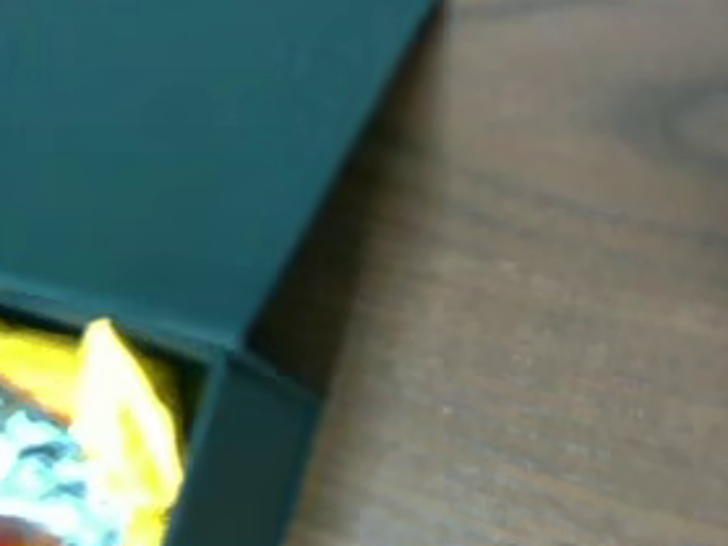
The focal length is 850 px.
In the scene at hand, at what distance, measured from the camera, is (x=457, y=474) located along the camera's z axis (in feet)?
0.867

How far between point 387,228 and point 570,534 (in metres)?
0.114

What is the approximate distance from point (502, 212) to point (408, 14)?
7.5 centimetres

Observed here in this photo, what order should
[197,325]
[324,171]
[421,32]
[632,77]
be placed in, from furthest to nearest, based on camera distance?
[421,32] → [632,77] → [324,171] → [197,325]

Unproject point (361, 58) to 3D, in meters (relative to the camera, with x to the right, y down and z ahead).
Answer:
(-0.002, -0.069, 0.284)

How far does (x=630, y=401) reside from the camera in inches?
10.22

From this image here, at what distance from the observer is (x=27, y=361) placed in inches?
9.70

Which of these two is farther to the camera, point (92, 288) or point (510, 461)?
point (510, 461)

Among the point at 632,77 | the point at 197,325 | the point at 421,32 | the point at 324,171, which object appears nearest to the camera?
the point at 197,325

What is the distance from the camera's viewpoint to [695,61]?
0.286 meters

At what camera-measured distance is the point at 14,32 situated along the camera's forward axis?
0.327 m

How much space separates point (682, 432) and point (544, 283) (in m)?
0.060

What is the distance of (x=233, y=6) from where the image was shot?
0.318 metres

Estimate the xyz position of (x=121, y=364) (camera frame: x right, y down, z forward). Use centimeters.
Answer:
(-6.4, 2.4, 21.7)

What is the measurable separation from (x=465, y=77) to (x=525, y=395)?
112mm

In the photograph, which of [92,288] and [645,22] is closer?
[92,288]

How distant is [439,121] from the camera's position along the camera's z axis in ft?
0.987

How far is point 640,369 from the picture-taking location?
0.858 feet

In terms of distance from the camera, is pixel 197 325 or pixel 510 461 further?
pixel 510 461

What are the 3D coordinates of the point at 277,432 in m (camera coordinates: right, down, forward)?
(-0.026, 0.047, 0.245)

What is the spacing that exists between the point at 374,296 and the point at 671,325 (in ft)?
0.301

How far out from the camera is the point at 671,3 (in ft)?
0.964

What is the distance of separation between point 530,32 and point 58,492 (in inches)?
8.50
